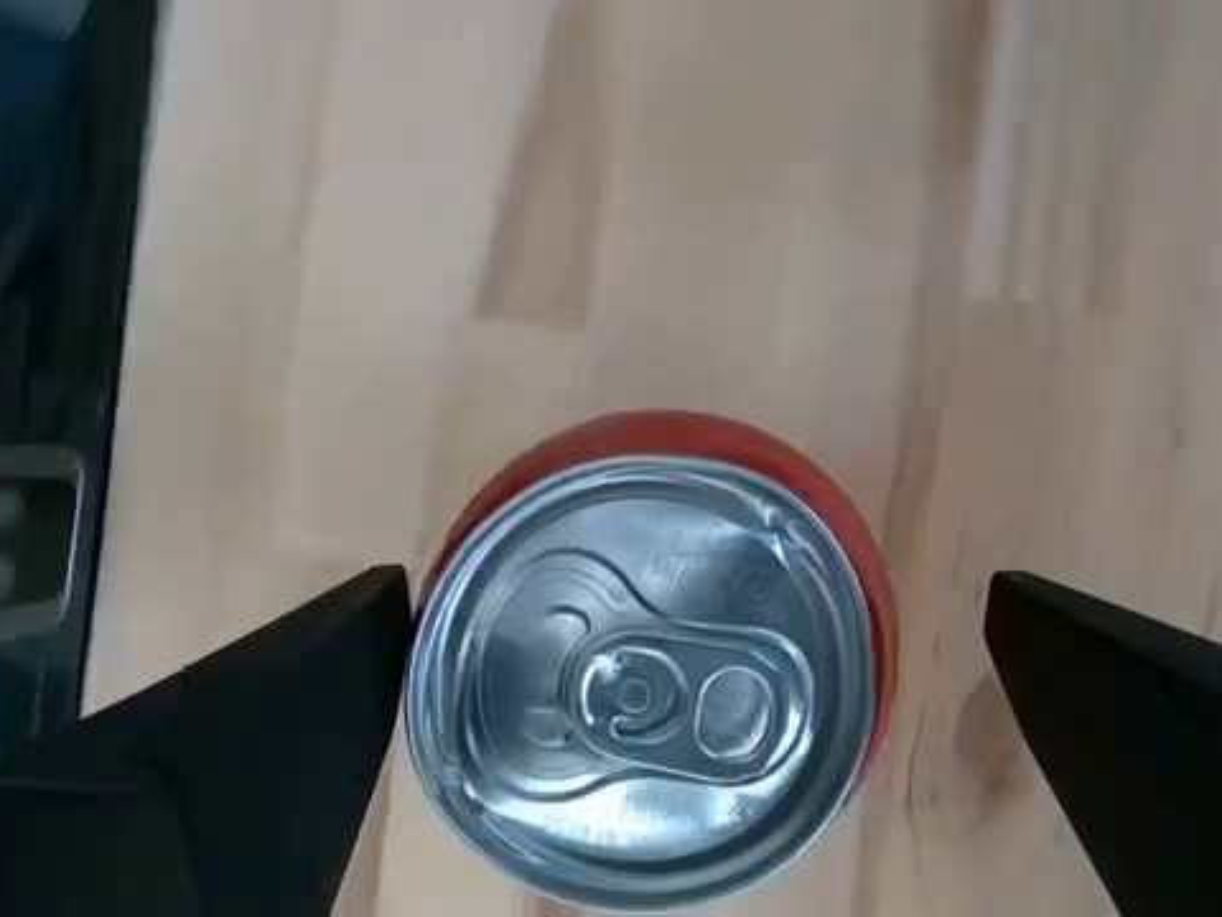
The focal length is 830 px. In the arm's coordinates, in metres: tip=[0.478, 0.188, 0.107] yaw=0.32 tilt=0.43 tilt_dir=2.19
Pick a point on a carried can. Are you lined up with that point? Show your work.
Carried can: at (653, 678)
Where the gripper would land: (719, 599)
Gap right in the picture ≈ -0.007 m
Gap up in the picture ≈ -0.008 m
Picture right, in the arm's axes = (cos(yaw), sin(yaw)) = (cos(0.32), sin(0.32)) = (0.949, 0.315)
Picture up, in the arm's axes = (-sin(yaw), cos(yaw)) = (-0.315, 0.949)
Move = gap right × picture right + gap up × picture up = -0.007 × (0.949, 0.315) + (-0.008) × (-0.315, 0.949) = (-0.004, -0.010) m
Goal = tip + move = (0.478, 0.188) + (-0.004, -0.010) = (0.474, 0.178) m
Length of the move = √((-0.004)² + (-0.010)²) = 0.011 m
Lined up (within 0.02 m)? 0.011 < 0.02, so yes
